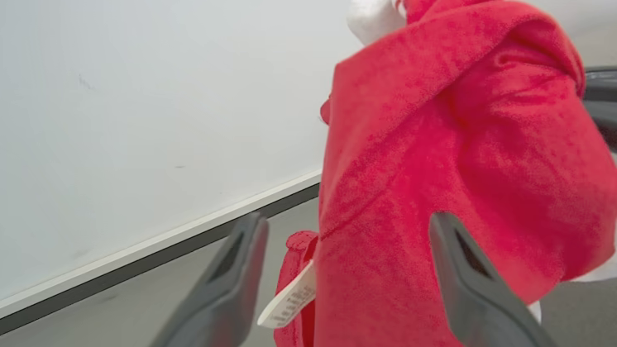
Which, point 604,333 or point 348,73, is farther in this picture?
point 604,333

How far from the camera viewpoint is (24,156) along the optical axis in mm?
578

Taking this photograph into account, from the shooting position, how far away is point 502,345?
0.067 meters

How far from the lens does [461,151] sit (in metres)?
0.136

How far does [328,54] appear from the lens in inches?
28.38

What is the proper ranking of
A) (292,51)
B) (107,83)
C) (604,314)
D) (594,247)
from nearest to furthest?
(594,247)
(604,314)
(107,83)
(292,51)

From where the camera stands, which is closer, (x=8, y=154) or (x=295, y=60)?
(x=8, y=154)

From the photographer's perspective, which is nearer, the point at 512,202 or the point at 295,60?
the point at 512,202

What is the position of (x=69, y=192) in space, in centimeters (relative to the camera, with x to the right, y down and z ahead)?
(-36.1, 3.0, 63.6)

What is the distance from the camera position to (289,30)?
665 millimetres

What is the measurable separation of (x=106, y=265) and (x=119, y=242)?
47 millimetres

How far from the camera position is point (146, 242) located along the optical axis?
2.467 feet

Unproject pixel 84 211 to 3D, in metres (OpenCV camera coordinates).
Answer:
(-0.354, 0.060, 0.664)

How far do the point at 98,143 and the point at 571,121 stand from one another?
633 mm

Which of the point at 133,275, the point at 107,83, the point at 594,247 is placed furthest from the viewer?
the point at 133,275

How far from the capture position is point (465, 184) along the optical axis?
0.448 ft

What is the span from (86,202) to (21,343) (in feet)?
0.913

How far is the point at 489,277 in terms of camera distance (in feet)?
0.270

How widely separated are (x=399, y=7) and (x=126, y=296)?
0.764 m

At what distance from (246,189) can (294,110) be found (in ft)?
0.603

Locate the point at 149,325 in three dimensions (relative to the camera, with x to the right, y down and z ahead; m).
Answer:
(-0.274, 0.263, 0.706)

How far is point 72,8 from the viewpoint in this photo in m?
0.514

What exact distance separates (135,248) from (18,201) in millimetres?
200
